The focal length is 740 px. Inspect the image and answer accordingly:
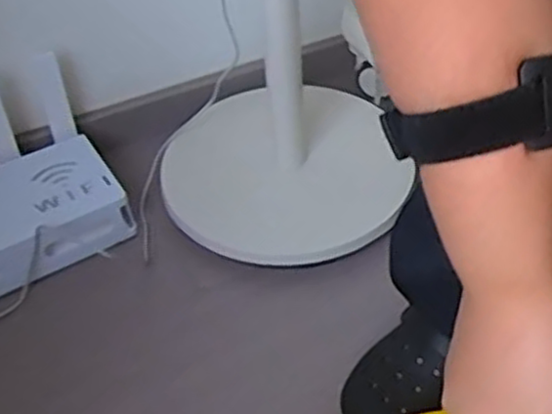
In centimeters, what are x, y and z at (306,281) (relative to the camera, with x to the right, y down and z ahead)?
(3.3, 7.8, 77.3)

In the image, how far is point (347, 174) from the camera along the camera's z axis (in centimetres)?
84.7

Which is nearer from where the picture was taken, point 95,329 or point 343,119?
point 95,329

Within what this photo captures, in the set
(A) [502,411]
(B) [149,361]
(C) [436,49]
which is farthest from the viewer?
(B) [149,361]

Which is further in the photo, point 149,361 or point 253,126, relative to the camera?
point 253,126

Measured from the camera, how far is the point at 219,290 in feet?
2.570

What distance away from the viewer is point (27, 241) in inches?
30.77

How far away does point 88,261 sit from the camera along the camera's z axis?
0.833 metres

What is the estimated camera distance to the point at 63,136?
0.919 meters

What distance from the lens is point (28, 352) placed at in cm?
76.0

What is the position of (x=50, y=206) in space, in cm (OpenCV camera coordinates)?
(-23.5, -0.2, 81.1)

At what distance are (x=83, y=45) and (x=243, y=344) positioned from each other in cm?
39.4

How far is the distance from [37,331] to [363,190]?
1.210 feet

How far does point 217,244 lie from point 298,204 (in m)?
0.101

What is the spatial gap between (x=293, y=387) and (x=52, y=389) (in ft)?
0.744

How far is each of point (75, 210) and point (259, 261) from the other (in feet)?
0.657

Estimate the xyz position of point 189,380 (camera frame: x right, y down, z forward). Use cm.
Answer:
(-8.0, 16.2, 71.3)

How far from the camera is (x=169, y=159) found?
89.1 cm

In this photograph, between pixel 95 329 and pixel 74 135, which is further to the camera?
pixel 74 135

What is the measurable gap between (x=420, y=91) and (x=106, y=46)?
2.233 feet

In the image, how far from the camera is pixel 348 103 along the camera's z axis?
2.958 ft

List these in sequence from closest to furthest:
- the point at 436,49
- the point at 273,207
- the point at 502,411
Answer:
the point at 436,49 → the point at 502,411 → the point at 273,207

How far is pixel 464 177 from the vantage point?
0.903ft
